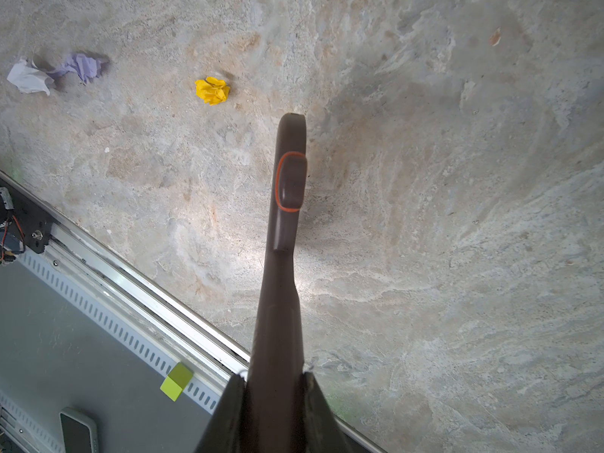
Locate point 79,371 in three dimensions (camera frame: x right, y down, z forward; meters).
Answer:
(-0.410, 0.249, 0.394)

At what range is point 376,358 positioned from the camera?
12.43 inches

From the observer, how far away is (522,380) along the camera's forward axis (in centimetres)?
29.6

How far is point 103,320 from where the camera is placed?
0.37 metres

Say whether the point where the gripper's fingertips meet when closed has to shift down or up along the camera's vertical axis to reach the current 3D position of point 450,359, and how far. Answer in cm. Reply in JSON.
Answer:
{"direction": "down", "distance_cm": 8.3}

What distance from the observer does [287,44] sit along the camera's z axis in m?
0.28

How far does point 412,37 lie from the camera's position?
0.867 feet

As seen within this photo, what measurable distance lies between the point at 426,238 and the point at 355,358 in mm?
158

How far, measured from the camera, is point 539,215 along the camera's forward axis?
0.27m

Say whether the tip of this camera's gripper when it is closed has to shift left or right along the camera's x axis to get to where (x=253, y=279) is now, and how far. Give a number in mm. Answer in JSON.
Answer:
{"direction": "left", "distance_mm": 51}

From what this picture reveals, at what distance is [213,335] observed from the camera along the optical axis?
34.5 centimetres

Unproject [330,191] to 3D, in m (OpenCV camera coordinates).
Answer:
(0.028, -0.035, 0.295)

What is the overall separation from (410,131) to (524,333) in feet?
0.73

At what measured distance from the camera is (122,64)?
30.6 cm

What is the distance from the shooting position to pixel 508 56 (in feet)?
0.85

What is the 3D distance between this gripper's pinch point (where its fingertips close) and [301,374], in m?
0.02

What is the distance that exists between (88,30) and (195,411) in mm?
525

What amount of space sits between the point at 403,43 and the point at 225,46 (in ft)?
0.60

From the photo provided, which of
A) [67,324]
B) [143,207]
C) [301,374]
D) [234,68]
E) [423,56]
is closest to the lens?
[301,374]

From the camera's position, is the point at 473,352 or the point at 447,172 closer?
the point at 447,172

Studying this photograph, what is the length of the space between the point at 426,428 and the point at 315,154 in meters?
0.34

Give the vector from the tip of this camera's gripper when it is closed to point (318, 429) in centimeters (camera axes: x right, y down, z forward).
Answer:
(1.9, -0.6, -2.3)

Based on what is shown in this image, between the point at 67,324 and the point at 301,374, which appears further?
the point at 67,324

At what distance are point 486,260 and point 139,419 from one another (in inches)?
21.83

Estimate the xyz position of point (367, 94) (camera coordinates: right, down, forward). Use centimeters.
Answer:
(6.2, -12.2, 27.6)

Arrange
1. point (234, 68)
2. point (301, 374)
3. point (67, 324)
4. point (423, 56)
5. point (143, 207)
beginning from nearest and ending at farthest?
point (301, 374) < point (423, 56) < point (234, 68) < point (143, 207) < point (67, 324)

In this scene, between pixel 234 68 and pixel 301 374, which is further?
pixel 234 68
